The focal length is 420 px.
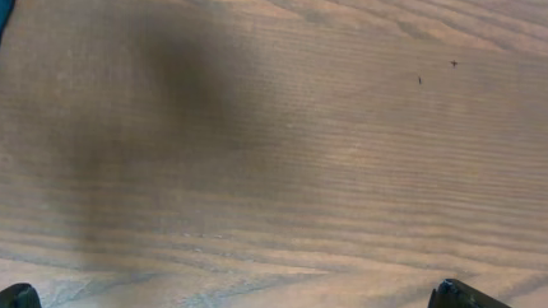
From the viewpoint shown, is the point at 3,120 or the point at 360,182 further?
the point at 360,182

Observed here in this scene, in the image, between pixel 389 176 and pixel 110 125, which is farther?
pixel 389 176

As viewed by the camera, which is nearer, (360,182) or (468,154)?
(360,182)

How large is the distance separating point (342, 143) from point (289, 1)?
11.3cm

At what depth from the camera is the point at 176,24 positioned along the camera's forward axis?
0.915 feet

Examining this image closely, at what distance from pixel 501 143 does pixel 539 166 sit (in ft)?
0.12

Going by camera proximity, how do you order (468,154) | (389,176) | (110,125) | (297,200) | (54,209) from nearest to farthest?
(54,209), (110,125), (297,200), (389,176), (468,154)

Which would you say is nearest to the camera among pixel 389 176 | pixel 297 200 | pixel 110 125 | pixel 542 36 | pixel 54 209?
pixel 54 209

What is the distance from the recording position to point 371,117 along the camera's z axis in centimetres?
31.0

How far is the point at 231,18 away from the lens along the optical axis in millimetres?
293

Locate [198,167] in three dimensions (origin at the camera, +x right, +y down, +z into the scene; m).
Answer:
(-0.049, 0.009, 0.260)

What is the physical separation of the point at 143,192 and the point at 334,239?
0.13 meters

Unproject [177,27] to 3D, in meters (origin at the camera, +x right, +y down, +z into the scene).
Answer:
(-0.066, -0.087, 0.279)

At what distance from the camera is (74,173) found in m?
0.24

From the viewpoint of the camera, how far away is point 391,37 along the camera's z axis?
333 mm

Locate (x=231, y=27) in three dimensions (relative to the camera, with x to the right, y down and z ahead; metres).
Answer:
(-0.031, -0.089, 0.292)

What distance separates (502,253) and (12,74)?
357 millimetres

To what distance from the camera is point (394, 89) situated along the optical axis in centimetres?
32.2

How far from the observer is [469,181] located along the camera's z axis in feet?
1.06

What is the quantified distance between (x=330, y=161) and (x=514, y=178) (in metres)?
0.15

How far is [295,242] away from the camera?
0.883 ft

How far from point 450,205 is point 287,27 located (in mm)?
176

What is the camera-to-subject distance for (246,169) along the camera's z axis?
0.27 metres
